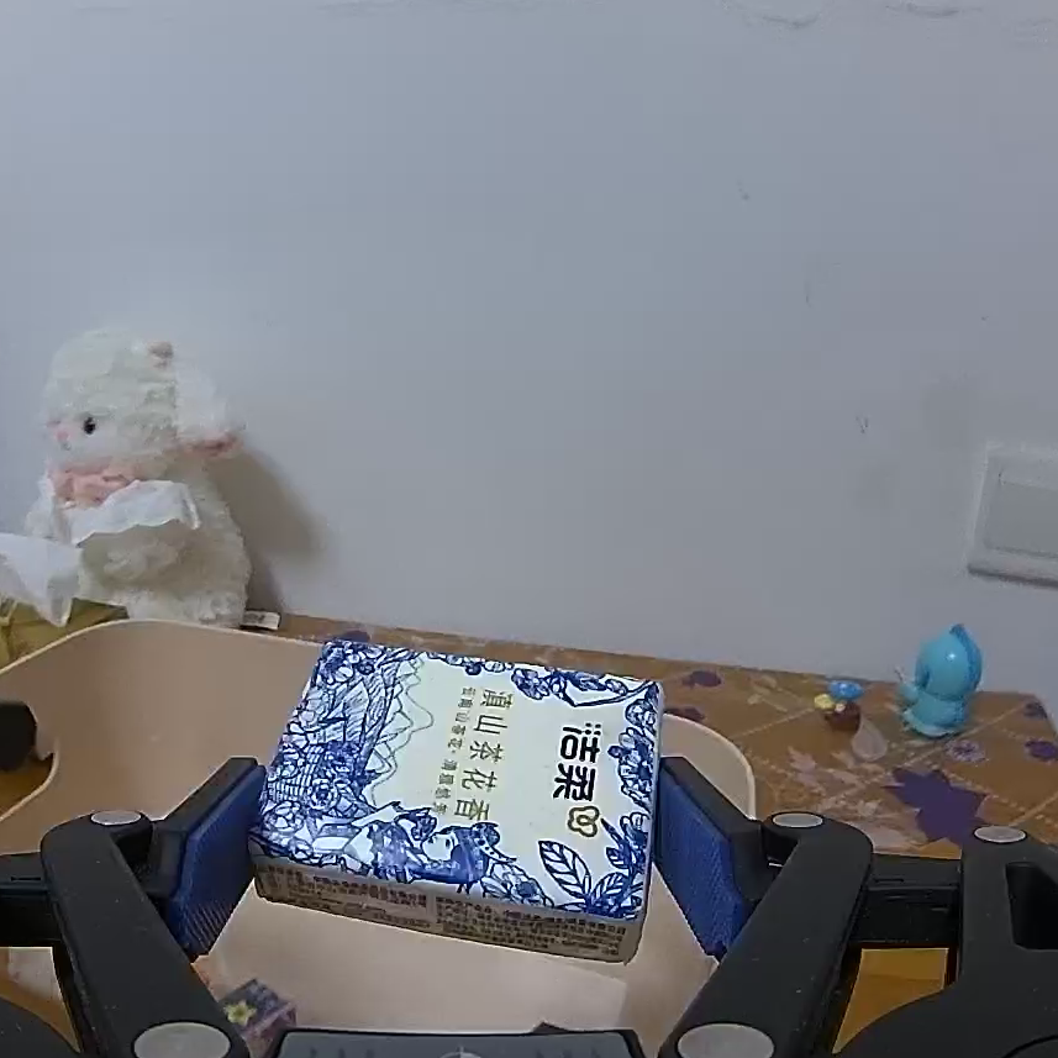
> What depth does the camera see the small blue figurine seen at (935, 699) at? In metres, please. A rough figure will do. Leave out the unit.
0.53
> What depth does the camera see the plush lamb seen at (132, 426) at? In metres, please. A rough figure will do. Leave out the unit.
0.57
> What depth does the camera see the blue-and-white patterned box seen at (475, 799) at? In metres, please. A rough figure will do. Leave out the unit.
0.13
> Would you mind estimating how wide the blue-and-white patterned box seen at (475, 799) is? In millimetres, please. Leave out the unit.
57
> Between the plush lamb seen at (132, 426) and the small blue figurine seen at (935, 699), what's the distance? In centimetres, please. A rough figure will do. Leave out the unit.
55
